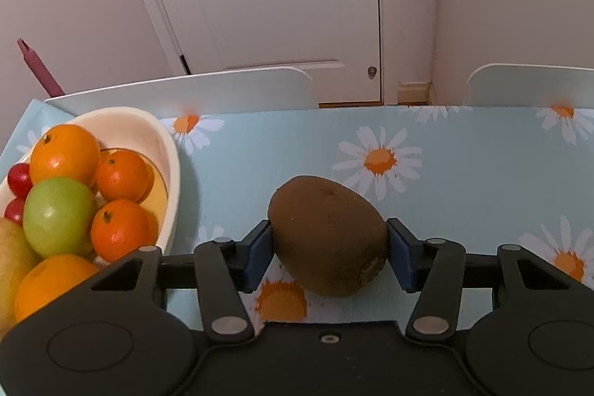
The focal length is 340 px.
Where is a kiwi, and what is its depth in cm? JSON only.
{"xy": [330, 238], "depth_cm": 12.3}
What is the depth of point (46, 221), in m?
0.135
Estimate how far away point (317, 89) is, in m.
1.336
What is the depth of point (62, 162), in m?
0.174
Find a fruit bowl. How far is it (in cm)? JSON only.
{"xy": [132, 128], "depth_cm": 21.5}
